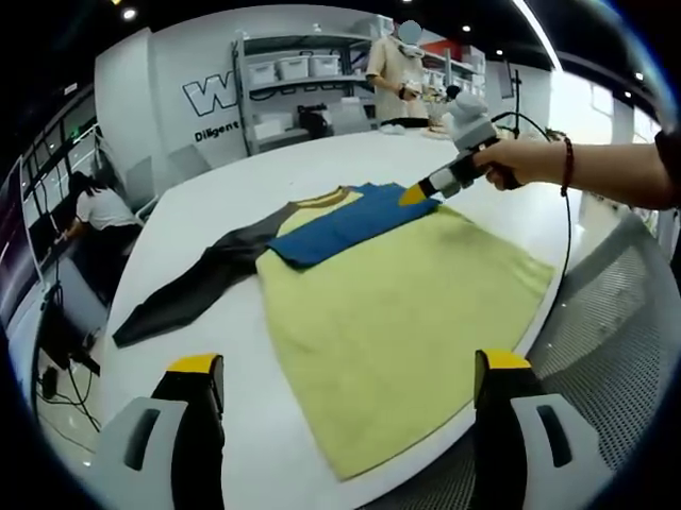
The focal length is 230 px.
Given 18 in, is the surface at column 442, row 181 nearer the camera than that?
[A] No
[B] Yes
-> B
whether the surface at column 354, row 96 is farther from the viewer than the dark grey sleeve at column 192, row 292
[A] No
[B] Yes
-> B
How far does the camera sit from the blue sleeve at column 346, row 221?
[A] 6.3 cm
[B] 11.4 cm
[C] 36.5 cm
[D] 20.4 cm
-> C
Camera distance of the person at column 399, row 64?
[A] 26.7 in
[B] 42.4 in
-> B
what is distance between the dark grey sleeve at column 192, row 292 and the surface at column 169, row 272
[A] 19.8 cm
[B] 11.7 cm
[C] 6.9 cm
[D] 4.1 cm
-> B
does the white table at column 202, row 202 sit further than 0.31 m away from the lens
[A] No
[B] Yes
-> B
